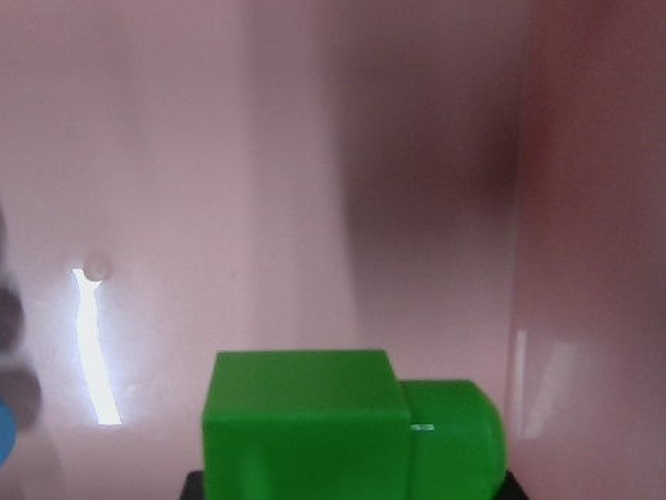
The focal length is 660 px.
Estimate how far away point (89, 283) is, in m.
0.238
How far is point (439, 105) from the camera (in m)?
0.227
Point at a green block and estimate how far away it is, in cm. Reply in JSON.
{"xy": [306, 429], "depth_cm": 12.0}
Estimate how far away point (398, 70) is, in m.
0.225
